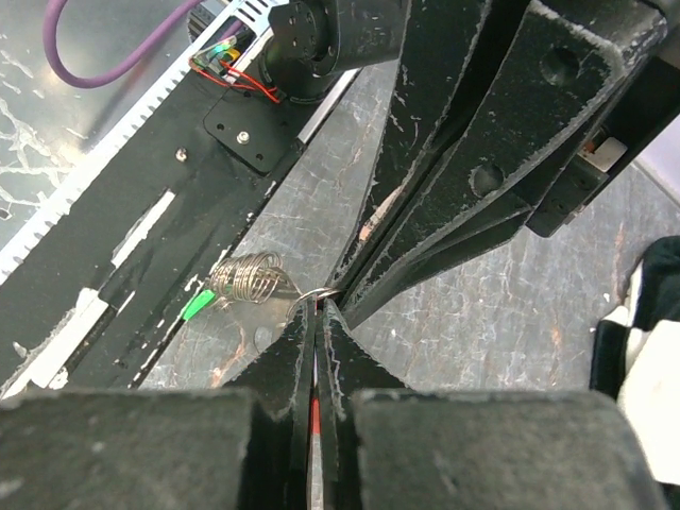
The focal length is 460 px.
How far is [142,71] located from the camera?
36.7cm

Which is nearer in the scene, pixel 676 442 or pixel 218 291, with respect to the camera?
pixel 218 291

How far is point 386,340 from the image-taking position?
16.50 inches

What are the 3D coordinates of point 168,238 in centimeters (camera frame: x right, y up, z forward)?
(-13.4, 1.3, 35.4)

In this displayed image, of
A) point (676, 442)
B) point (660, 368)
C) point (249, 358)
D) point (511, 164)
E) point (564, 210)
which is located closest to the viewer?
point (511, 164)

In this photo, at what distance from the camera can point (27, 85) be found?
32.9cm

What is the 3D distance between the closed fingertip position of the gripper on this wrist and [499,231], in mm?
73

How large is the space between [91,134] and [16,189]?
0.219 ft

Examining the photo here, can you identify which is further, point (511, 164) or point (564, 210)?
point (564, 210)

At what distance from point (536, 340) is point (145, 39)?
469 millimetres

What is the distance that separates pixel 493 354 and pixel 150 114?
0.386m

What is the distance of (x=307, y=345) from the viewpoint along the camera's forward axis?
0.103m

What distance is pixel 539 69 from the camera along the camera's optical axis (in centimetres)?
9.5

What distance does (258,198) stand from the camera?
0.390 meters

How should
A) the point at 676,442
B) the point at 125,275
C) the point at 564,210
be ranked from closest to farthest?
the point at 564,210 → the point at 125,275 → the point at 676,442

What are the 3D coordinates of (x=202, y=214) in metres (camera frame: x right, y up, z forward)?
(-0.111, 0.033, 0.368)

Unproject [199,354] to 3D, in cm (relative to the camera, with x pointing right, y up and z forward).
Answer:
(-11.0, -7.7, 35.2)

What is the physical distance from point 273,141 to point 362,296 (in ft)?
0.909

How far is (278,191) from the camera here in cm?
40.0

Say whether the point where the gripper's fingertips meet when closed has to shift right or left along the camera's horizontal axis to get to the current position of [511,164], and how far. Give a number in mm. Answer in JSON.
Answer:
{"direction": "right", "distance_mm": 48}

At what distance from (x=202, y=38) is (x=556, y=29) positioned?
374mm

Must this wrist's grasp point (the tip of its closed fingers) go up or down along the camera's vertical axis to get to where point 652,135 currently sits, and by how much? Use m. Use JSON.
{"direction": "up", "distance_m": 0.049}

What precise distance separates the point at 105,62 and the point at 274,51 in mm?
134

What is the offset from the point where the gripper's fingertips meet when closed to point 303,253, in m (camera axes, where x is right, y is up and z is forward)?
(-0.025, 0.019, 0.251)

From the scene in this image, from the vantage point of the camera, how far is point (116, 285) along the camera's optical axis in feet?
1.098

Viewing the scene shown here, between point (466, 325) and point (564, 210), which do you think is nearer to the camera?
point (564, 210)

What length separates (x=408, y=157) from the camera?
0.129 meters
